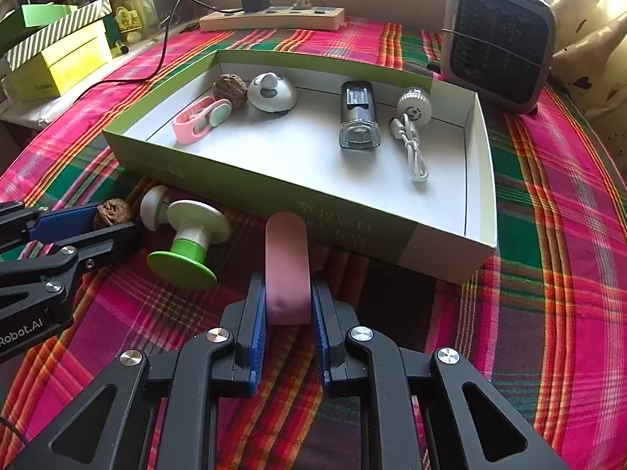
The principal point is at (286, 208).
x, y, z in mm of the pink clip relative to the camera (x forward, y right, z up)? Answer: (111, 1, -23)
